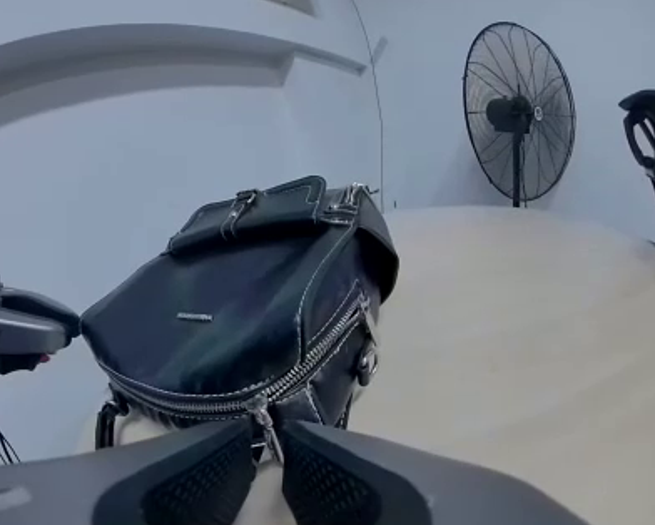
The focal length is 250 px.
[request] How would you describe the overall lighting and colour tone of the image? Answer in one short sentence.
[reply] The scene is evenly lit with a cool, bluish tone.
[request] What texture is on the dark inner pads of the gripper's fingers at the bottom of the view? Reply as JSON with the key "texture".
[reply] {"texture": "a grid of small raised bumps or dimples"}
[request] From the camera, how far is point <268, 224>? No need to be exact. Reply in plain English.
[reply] I'd estimate 226 millimetres.
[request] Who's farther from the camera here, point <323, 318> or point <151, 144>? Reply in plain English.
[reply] Looks like point <151, 144>.
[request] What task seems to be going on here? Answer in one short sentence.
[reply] The gripper seems to be reaching for the zipper pull at the front of a dark bag, probably to open or close it.
